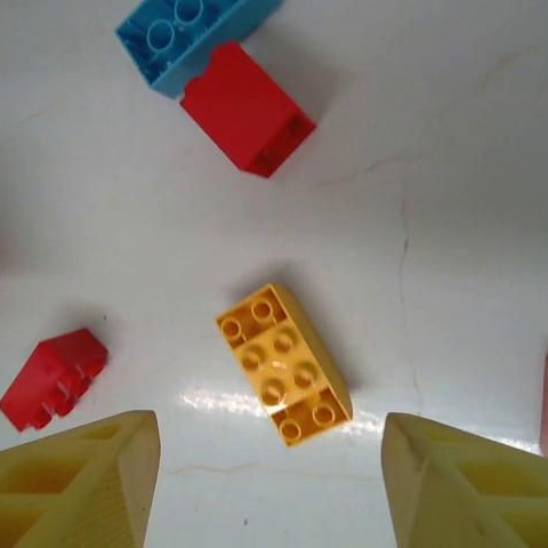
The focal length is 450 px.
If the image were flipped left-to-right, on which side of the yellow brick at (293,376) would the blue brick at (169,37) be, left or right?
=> Right
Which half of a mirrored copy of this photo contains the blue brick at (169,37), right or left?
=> Right
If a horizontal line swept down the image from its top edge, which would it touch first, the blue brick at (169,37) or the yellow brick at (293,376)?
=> The blue brick
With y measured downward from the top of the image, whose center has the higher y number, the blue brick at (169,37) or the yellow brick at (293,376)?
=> The yellow brick
